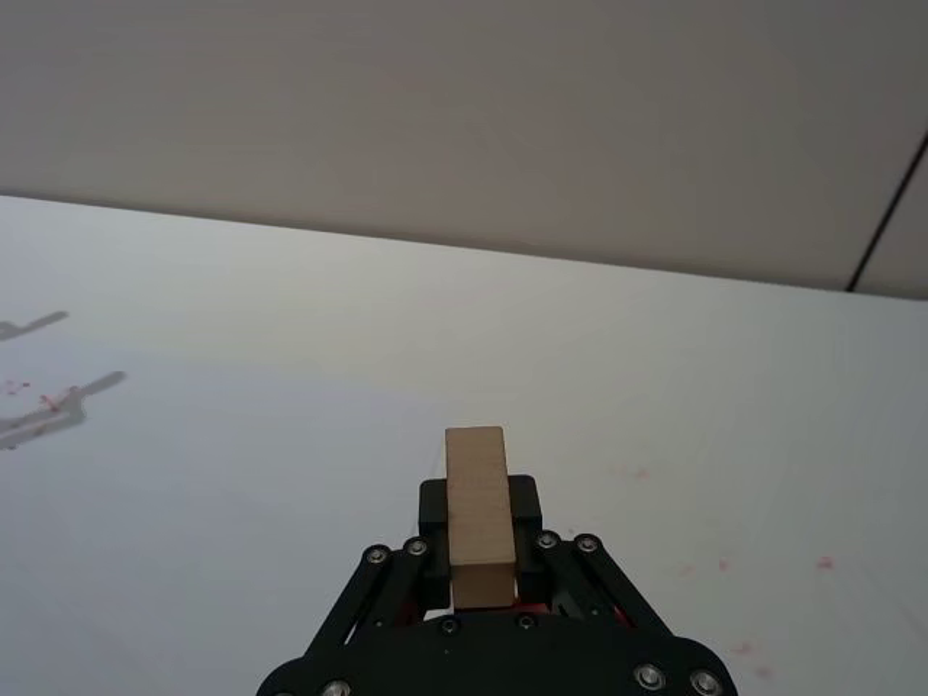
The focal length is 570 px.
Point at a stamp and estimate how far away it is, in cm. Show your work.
Position in the image: (479, 495)
Endpoints: (447, 519), (513, 516)
Size in pixels = √((513 - 447)² + (519 - 516)²) = 66 px
True size ≈ 1.7 cm
Depth = focal length · true size / size in pixels = 570 · 1.7 / 66 = 14.7 cm
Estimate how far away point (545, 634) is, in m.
0.107
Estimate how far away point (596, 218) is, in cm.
39.4
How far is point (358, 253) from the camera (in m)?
0.418
